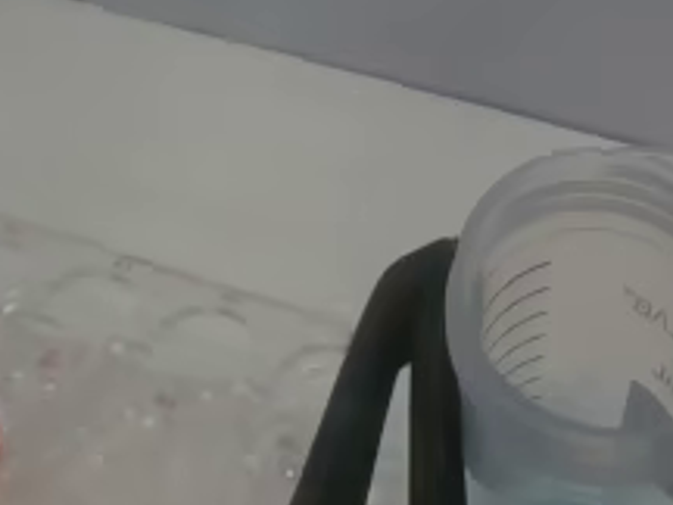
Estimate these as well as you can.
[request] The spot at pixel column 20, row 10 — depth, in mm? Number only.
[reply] 518
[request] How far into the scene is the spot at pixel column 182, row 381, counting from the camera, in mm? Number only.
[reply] 331
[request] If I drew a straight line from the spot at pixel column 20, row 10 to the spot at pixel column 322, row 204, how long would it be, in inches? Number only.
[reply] 7.9
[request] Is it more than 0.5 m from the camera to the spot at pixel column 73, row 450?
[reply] no
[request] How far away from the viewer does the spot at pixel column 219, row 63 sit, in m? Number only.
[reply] 0.479
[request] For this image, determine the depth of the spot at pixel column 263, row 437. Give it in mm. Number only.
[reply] 320
